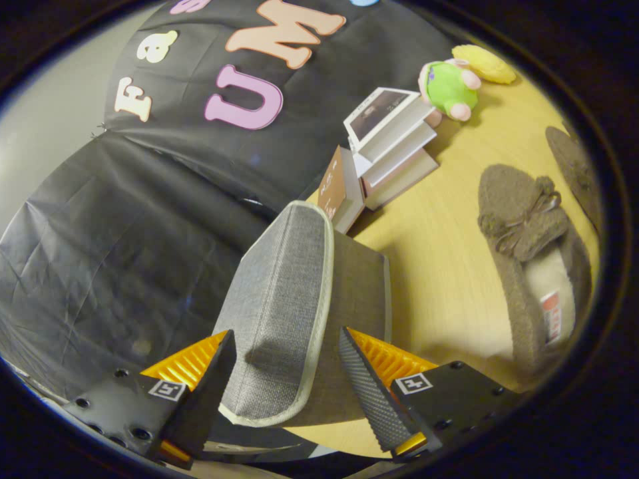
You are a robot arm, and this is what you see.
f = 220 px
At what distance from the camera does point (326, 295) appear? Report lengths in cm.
17.5 centimetres, roughly.
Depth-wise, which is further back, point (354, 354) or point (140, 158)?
Point (140, 158) is further away.
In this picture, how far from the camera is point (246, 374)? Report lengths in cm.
Approximately 12.1 centimetres.
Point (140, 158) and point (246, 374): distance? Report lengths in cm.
Just about 121.8 centimetres.
